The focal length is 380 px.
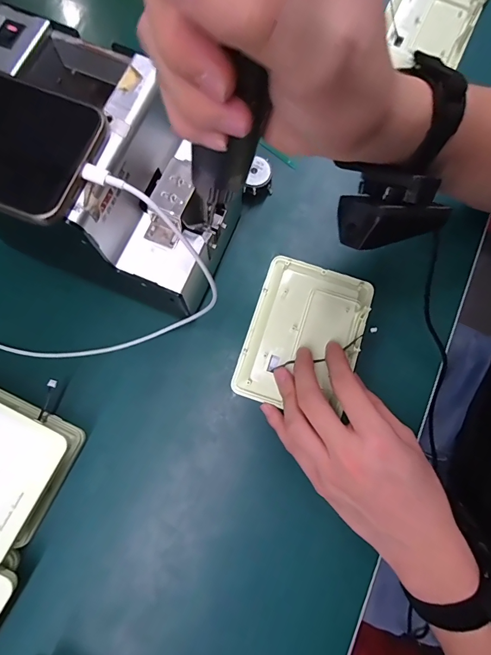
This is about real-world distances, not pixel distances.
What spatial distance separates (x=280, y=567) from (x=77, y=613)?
0.541ft

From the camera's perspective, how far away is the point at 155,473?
0.322 m

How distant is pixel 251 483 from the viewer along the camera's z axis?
323 mm

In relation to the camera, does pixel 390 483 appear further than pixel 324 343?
No

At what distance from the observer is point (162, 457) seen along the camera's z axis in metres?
0.325

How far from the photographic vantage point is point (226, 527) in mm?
312

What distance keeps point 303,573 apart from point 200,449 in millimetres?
128

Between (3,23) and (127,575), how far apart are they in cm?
40.5

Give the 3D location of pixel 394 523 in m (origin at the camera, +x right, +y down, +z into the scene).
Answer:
(0.107, 0.141, 0.274)

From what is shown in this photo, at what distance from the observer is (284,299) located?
345 mm

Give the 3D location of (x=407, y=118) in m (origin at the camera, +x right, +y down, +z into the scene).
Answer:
(0.077, -0.100, 0.181)

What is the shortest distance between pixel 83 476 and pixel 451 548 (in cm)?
29.0

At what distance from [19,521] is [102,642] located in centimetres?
11.7

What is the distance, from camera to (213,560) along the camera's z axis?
0.305 m

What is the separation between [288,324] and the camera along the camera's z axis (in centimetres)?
33.8

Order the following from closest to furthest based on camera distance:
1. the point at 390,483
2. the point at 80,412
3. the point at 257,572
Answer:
1. the point at 390,483
2. the point at 257,572
3. the point at 80,412

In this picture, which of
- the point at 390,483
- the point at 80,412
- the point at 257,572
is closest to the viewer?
the point at 390,483

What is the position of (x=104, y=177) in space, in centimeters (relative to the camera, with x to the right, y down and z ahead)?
(-8.1, -8.6, 21.8)

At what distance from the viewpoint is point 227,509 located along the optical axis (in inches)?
12.43

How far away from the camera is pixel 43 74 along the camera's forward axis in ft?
0.883

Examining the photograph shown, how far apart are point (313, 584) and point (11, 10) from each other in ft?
1.531

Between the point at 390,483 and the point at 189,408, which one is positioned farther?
the point at 189,408

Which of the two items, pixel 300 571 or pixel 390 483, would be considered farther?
pixel 300 571
